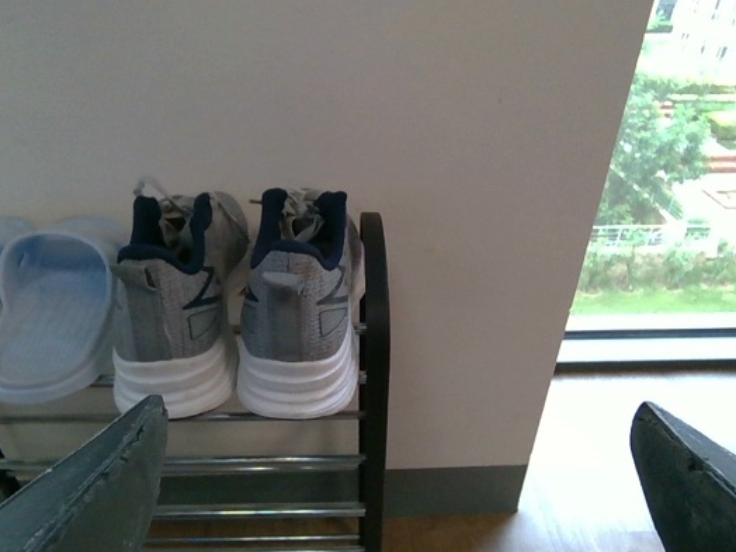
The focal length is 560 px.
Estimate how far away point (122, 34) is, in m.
0.456
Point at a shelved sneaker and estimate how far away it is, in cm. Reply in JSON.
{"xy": [305, 277], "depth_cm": 33.7}
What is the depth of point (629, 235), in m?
1.091
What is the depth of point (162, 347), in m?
0.361
